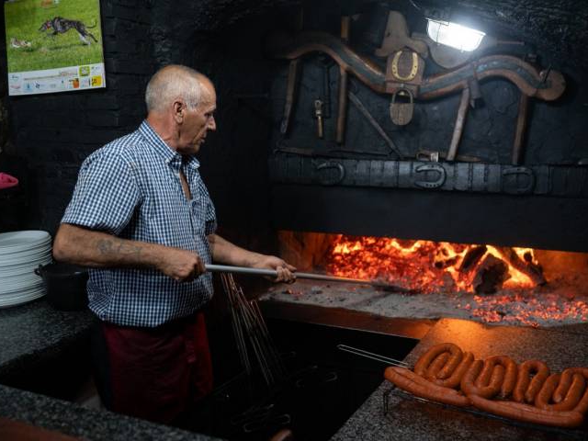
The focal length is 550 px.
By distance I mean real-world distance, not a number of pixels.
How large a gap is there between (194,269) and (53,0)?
8.27 feet

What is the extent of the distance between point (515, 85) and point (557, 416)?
3075 millimetres

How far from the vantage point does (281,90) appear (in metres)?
5.12

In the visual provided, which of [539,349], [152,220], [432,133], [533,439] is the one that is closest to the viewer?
[533,439]

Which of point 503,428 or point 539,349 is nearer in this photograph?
point 503,428

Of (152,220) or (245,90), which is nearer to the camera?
(152,220)

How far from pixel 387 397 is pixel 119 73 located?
2.70 metres

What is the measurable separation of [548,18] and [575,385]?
1.99m

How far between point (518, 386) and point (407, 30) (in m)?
3.27

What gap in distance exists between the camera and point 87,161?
257 cm

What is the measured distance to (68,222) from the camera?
2411 mm

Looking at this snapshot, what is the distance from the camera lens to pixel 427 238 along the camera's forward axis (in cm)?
487

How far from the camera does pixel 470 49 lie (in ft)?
12.7

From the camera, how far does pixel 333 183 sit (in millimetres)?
4990

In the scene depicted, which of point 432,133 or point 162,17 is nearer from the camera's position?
point 162,17

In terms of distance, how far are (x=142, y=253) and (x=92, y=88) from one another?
1808 millimetres

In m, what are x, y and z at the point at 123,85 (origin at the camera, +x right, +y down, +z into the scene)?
(-1.14, -0.90, 3.75)

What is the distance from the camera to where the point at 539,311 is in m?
4.68

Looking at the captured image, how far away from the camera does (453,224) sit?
15.6 feet

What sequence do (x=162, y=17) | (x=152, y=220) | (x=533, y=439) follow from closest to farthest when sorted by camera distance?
(x=533, y=439) < (x=152, y=220) < (x=162, y=17)

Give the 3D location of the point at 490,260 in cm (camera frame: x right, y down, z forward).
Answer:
(183, 37, 514)

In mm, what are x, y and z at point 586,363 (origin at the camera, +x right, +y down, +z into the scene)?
(1551, 757, 2911)

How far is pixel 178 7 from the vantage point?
3.82 m
